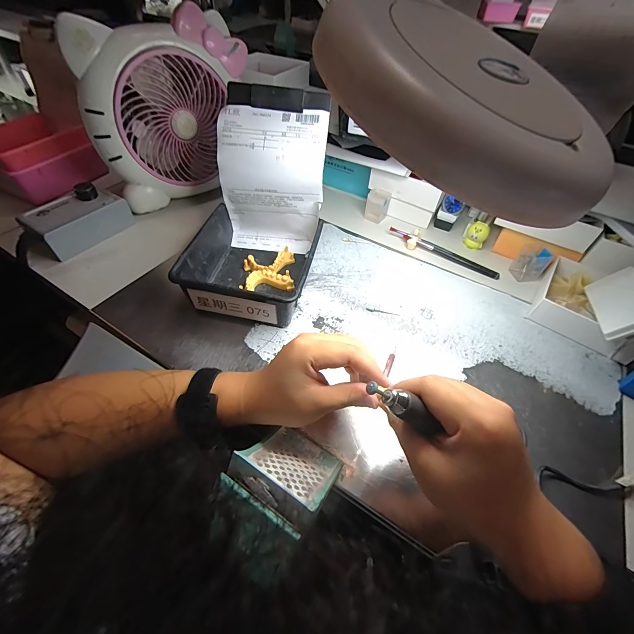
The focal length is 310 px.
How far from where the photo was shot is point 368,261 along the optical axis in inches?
20.21

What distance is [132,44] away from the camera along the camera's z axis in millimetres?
431

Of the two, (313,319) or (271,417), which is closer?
(271,417)

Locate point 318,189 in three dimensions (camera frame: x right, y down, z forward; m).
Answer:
(0.003, -0.179, 0.438)

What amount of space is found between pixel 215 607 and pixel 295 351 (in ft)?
0.707

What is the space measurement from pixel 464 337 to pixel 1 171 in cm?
85.1

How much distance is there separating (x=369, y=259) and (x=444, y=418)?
0.351 meters

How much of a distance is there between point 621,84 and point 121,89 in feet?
2.259

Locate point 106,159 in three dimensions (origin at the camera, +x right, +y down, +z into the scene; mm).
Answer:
(-335, -251, 497)

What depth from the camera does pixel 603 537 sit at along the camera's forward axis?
0.926 ft

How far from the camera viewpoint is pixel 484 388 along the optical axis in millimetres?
372

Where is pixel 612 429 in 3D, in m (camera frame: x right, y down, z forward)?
(0.331, 0.126, 0.350)

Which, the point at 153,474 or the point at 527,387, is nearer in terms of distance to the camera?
the point at 153,474

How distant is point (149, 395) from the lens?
0.265 metres

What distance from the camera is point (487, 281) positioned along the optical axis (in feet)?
1.654

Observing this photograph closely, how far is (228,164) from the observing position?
439 mm

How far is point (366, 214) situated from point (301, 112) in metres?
0.228

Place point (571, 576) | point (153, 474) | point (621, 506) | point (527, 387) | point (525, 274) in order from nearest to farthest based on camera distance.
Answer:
point (571, 576) < point (153, 474) < point (621, 506) < point (527, 387) < point (525, 274)

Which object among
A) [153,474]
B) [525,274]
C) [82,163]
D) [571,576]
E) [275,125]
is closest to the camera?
[571,576]

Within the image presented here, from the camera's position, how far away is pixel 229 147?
429mm

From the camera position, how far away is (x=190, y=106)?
0.521 metres

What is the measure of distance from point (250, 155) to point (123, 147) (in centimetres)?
22.7
